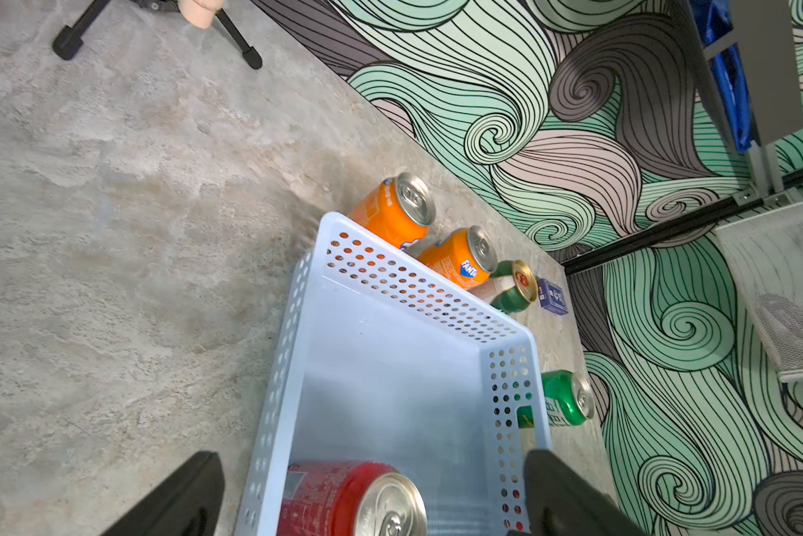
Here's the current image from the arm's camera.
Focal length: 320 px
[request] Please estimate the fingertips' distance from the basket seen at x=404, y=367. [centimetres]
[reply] I estimate 28.3 centimetres.
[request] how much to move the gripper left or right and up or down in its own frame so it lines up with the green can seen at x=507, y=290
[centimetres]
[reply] The in-plane displacement from the gripper axis to the green can seen at x=507, y=290 amounts to 16.6 centimetres right and 8.9 centimetres down.
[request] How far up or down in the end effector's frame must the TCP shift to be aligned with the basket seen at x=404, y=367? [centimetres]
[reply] The gripper's vertical error to the basket seen at x=404, y=367, expressed in its own frame, is 15.9 centimetres down.
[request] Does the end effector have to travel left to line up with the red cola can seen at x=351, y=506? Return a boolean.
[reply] True
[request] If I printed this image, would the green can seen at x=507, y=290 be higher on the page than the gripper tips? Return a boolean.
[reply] True.
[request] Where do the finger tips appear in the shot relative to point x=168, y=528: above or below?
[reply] The finger tips appear above point x=168, y=528 in the shot.
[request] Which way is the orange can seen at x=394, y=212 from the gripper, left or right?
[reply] From what I can see, right.
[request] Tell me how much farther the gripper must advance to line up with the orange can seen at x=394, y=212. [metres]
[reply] 0.225 metres or so.
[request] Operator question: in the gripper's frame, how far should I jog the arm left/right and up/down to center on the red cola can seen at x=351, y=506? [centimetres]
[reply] The sideways and vertical offset from the gripper's axis to the red cola can seen at x=351, y=506 is 1.1 centimetres left and 9.1 centimetres down.
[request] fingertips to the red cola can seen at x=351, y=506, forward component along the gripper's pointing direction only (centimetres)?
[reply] The red cola can seen at x=351, y=506 is 4.2 centimetres ahead.
